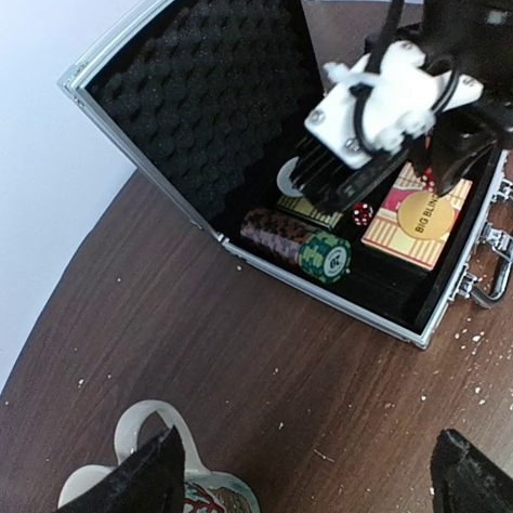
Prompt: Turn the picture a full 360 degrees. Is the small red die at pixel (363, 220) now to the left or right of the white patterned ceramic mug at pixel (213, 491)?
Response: right

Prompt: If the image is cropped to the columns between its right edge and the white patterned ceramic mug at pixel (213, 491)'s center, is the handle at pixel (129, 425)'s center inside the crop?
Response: no

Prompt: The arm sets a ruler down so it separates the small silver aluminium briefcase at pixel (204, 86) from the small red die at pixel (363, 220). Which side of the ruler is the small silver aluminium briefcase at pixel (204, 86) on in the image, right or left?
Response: left

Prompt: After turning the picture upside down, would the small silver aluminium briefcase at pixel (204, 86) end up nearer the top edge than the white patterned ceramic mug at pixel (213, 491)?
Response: no

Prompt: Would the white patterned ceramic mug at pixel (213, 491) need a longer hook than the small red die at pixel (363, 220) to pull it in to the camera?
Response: no

